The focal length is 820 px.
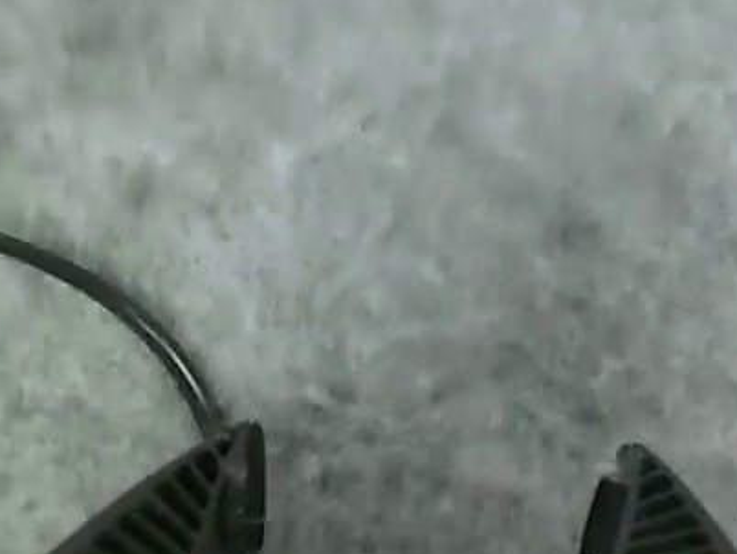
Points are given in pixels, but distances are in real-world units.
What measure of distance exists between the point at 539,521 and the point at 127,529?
0.272 ft

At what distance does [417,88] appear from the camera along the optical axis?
0.564ft

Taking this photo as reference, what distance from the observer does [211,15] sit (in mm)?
164

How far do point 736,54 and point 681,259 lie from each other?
54 mm

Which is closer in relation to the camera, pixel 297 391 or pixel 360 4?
pixel 297 391

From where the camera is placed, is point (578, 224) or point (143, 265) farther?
point (578, 224)

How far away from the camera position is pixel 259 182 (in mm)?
157

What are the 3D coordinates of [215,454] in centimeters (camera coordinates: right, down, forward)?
(-2.2, 2.6, 11.8)

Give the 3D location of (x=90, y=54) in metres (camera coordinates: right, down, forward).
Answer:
(-0.052, -0.041, 0.155)

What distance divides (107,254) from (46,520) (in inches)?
1.82

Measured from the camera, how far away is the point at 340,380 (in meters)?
0.151

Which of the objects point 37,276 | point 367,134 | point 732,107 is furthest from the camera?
point 732,107

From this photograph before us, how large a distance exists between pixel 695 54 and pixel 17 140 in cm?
14.7

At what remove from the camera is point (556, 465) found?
6.22 inches

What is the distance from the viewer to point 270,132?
16.1 centimetres

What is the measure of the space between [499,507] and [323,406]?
3.8 centimetres

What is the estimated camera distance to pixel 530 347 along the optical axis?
0.535 feet

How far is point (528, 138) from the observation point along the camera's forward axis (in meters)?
0.176

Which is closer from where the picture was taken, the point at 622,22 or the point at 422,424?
the point at 422,424

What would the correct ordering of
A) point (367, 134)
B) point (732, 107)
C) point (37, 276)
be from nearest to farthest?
point (37, 276), point (367, 134), point (732, 107)

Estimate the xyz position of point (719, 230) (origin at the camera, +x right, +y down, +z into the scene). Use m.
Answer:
(0.076, -0.010, 0.182)

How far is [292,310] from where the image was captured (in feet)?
0.499
